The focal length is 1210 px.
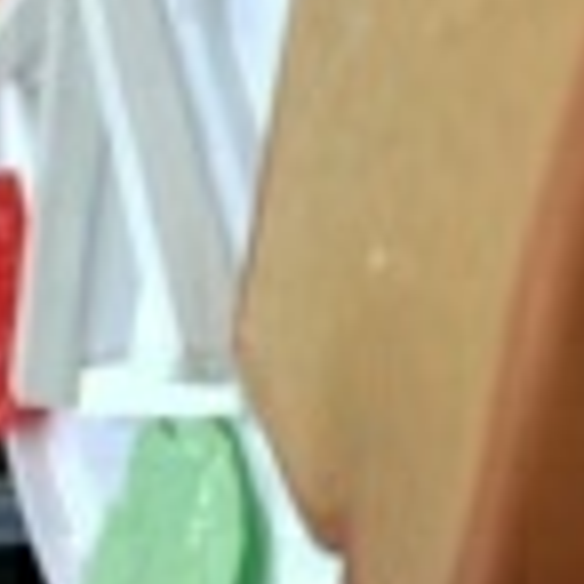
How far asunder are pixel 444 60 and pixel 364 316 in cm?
2.4

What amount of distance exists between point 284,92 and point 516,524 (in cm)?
7.4

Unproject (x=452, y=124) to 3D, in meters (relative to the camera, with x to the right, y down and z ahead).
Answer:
(0.012, -0.012, 0.091)

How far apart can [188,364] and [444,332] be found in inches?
2.92

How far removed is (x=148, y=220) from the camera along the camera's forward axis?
6.66 inches

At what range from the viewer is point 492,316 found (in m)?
0.081

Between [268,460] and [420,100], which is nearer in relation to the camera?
[420,100]

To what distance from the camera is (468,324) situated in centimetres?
8.5

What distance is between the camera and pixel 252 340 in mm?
145

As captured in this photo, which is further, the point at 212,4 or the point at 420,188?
the point at 212,4

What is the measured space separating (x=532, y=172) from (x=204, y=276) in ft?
0.302

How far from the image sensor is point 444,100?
93 mm

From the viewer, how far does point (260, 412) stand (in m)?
0.135

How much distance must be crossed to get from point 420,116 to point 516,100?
1.7 centimetres

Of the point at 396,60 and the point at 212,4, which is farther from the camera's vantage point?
the point at 212,4

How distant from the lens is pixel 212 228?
0.560 feet

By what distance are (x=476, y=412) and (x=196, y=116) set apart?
11.0 centimetres

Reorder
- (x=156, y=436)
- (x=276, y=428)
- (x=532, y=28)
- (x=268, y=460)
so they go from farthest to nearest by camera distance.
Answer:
(x=156, y=436) > (x=268, y=460) > (x=276, y=428) > (x=532, y=28)

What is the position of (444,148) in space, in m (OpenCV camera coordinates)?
(0.011, -0.011, 0.092)

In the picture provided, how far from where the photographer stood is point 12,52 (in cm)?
26.6

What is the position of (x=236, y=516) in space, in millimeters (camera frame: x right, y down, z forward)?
(-8, 33, 176)

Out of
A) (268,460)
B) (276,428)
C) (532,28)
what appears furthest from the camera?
(268,460)

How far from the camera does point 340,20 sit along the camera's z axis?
121 millimetres
